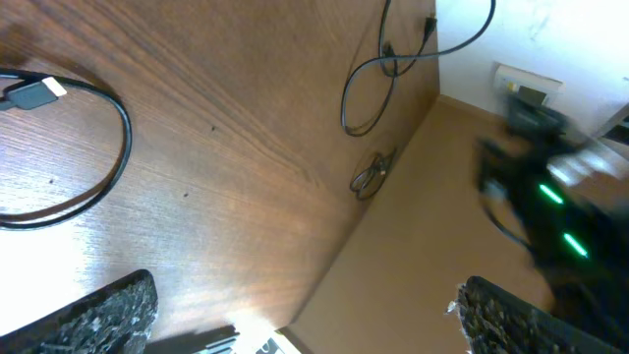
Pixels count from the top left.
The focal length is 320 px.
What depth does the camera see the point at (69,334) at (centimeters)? 6 centimeters from the camera.
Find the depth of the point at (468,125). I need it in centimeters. It's about 91 centimeters away.
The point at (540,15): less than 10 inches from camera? no
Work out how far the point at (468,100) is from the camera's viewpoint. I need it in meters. That's 0.89 meters.
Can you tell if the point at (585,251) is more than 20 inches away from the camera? no
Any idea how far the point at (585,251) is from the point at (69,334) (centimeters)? Just about 42 centimeters.
